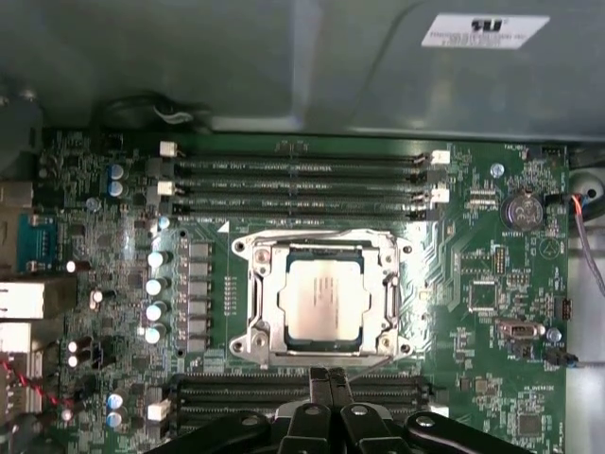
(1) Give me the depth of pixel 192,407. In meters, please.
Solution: 0.202 meters
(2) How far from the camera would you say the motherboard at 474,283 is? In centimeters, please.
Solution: 21.4 centimeters
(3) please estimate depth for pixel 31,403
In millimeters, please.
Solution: 190 millimeters
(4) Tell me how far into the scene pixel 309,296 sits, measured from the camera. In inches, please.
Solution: 8.0 inches
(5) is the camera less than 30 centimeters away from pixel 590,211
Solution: Yes
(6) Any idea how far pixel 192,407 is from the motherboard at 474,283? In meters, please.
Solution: 0.172 meters
